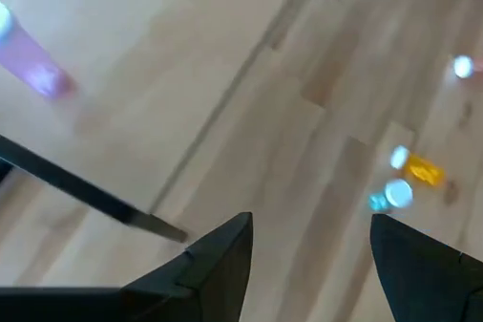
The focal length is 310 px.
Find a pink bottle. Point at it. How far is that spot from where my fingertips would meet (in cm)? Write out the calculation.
Where the fingertips would meet: pixel (318, 228), depth ≈ 11.0 cm
Pink bottle: pixel (8, 44), depth ≈ 16.1 cm
Forward = object depth − fingertip depth = 16.1 − 11.0 = 5.1 cm
Right of the fingertips ≈ -15.8 cm
Down from the fingertips ≈ -8.8 cm
Distance = √(forward² + right² + down²) = √(5.1² + (-15.8)² + (-8.8)²) = 18.8 cm
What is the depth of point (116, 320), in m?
0.035
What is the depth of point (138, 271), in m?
0.330
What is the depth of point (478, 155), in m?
0.425
